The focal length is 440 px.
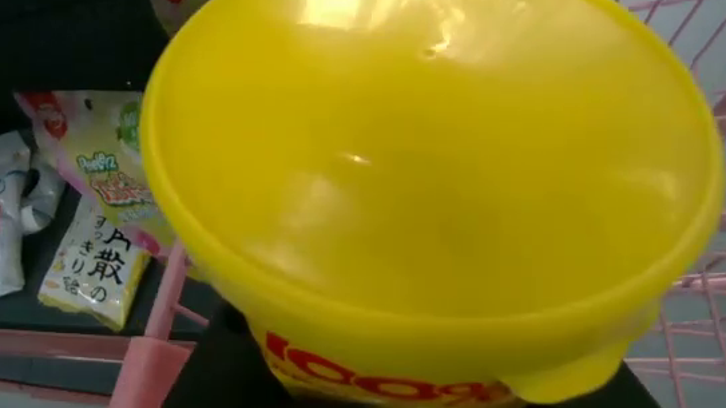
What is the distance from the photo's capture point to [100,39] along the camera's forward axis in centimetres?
49.1

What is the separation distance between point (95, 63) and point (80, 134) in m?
0.238

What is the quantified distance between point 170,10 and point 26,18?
0.687 ft

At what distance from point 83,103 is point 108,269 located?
0.213 meters

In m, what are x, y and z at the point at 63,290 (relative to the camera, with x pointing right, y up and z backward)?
(-0.329, -0.096, -0.474)

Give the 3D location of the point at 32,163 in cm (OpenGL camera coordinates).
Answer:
(-43.4, 5.3, -57.2)

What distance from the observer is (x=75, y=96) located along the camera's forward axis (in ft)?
1.073

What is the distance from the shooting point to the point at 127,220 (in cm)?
38.7

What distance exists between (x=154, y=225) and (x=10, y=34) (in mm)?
332

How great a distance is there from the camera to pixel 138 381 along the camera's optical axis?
168 mm

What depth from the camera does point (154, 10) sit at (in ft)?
1.359

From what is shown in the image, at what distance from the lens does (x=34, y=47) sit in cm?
51.7

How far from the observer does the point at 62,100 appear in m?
0.334

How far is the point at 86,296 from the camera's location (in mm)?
464

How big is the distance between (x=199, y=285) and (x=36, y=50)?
35.1 cm

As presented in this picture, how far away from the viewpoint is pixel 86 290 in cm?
46.5

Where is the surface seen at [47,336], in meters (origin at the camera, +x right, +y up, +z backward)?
(-0.349, -0.147, -0.477)

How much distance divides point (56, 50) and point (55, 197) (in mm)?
189
